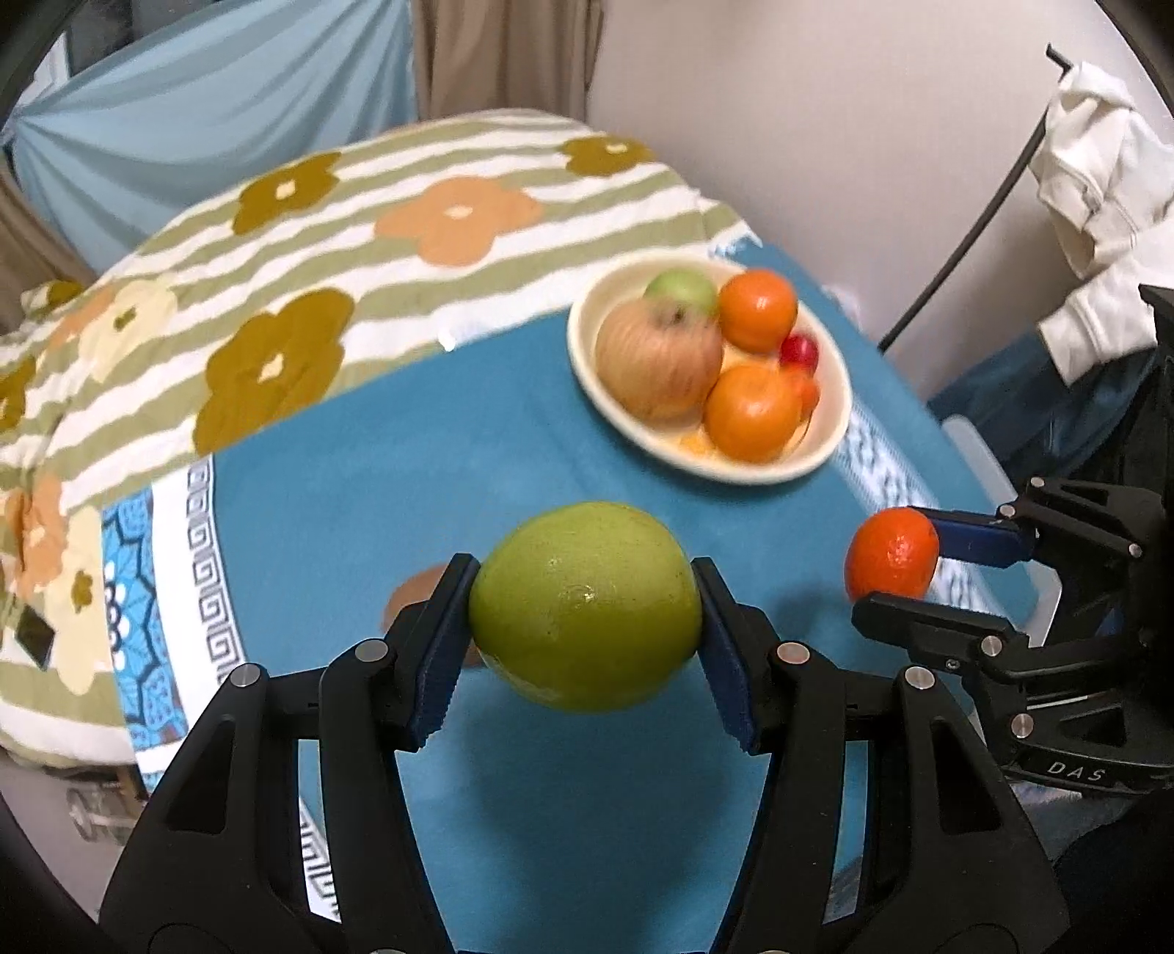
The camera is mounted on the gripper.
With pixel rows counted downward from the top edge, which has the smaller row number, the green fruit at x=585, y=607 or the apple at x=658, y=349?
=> The apple.
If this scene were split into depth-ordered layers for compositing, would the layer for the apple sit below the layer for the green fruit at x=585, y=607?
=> Yes.
